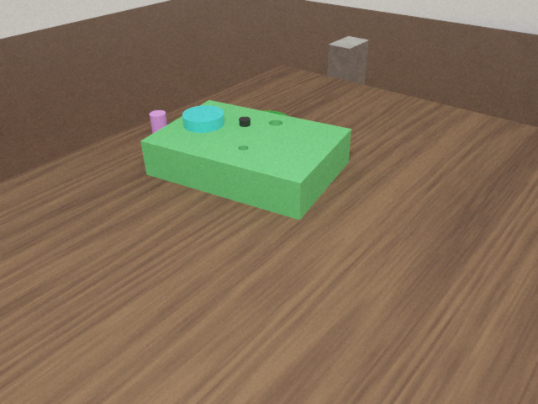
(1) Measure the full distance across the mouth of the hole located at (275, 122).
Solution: 1.6 cm
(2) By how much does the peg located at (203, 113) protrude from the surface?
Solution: 1.3 cm
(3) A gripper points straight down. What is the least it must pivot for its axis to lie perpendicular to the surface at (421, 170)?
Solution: 0 degrees
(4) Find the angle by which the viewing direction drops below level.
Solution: 33 degrees
